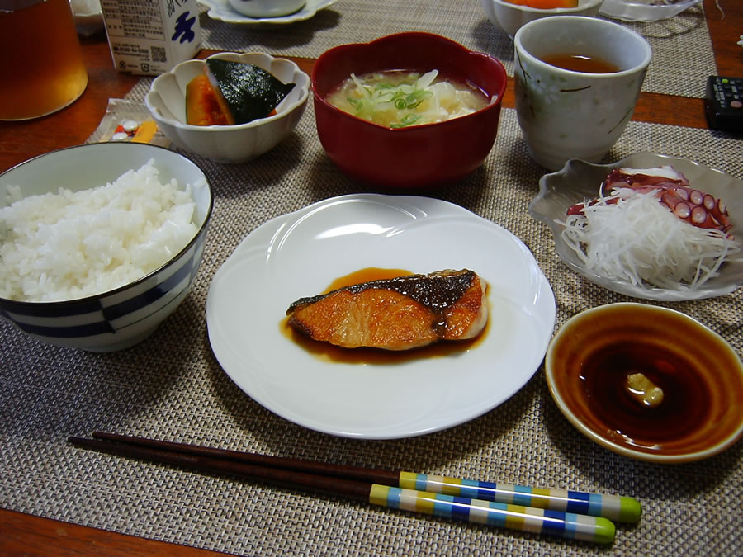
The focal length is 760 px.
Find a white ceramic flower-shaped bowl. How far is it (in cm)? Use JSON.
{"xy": [227, 135], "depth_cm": 48.0}
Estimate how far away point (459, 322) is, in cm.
38.4
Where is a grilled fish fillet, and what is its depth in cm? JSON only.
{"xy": [395, 312], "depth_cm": 39.2}
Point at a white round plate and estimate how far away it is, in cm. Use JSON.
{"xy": [377, 384], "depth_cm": 37.0}
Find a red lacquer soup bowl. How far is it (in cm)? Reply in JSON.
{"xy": [412, 141], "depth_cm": 44.3}
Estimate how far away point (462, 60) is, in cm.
50.7
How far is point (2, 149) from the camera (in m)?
0.529
